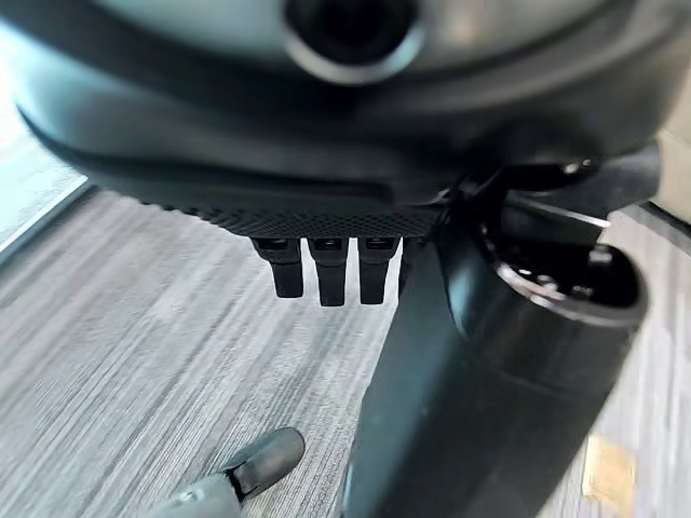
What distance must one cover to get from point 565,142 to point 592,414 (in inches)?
1.91

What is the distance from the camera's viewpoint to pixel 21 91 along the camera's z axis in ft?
0.159

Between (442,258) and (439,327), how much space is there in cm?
1.3

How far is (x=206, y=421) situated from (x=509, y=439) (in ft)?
1.924

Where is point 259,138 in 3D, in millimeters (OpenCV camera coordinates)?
(-17, -22, 55)

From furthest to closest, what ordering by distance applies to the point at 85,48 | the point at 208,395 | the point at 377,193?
1. the point at 208,395
2. the point at 377,193
3. the point at 85,48

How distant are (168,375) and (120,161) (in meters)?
0.602

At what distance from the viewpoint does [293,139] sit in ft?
0.179

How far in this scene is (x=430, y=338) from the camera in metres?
0.064

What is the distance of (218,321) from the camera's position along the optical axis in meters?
0.605

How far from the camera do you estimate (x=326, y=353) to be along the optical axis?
0.612m

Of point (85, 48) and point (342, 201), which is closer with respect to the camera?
point (85, 48)

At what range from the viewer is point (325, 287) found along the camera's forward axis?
19.8 cm

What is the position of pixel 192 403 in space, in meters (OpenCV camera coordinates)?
(-0.277, 0.216, 0.540)

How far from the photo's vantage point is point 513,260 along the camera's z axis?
0.061 metres

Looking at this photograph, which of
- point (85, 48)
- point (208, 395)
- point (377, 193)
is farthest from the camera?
point (208, 395)

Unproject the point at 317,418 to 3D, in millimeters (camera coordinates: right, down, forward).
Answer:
(-74, 251, 561)

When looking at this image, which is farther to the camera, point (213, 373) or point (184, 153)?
point (213, 373)

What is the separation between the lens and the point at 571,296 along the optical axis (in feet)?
0.180

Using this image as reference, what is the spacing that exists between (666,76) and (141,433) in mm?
666

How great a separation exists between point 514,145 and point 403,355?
4.7 cm

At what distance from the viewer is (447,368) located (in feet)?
0.198
